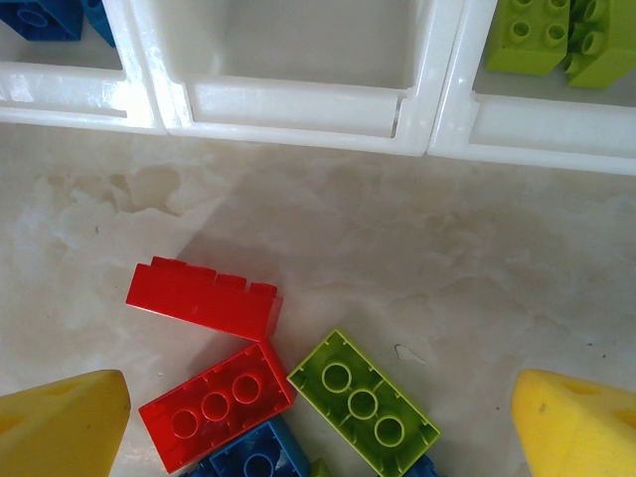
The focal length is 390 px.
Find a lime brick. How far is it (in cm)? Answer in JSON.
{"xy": [350, 392], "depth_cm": 17.3}
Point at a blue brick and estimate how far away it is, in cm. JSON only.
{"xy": [43, 20], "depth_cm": 20.7}
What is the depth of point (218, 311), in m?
0.169
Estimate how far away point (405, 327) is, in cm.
19.4
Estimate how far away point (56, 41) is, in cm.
22.2
